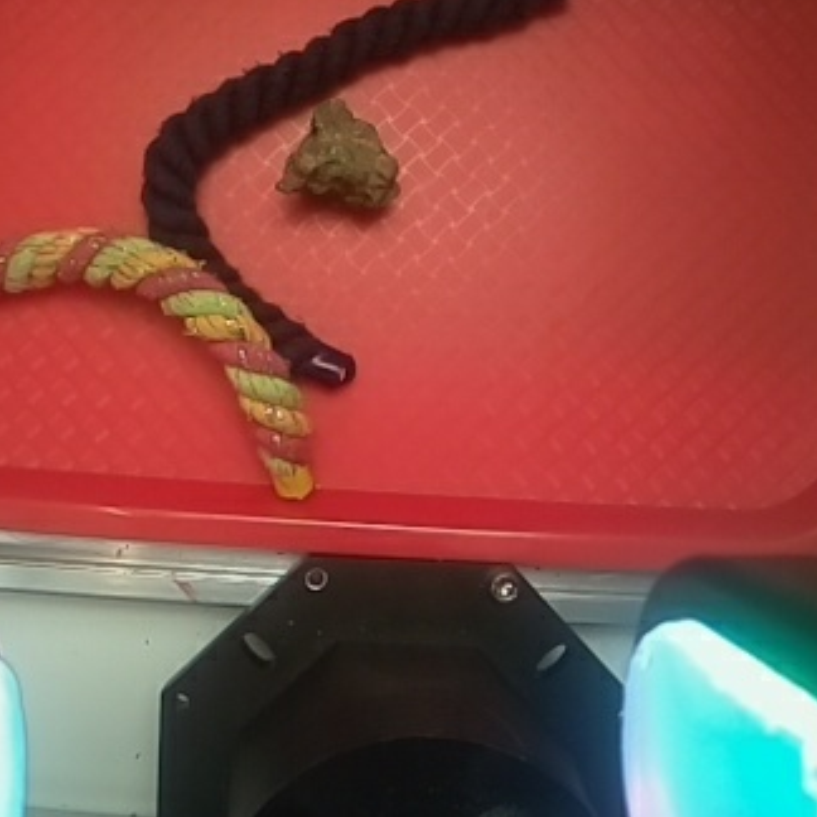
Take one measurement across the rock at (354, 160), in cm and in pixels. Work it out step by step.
Real span ≈ 3.3 cm
Opposite edges: (297, 141), (400, 175)
Span in pixels = √((400 - 297)² + (175 - 141)²) = 108 px
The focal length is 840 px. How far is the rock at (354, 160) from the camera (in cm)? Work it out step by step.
Distance from the camera = focal length · real span / span in pixels = 840 · 3.3 / 108 = 25.7 cm
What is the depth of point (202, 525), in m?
0.26
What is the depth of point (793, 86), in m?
0.28
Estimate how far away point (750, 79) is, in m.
0.28
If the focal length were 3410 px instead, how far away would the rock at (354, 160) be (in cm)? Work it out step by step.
Distance from the camera = focal length · real span / span in pixels = 3410 · 3.3 / 108 = 104.2 cm
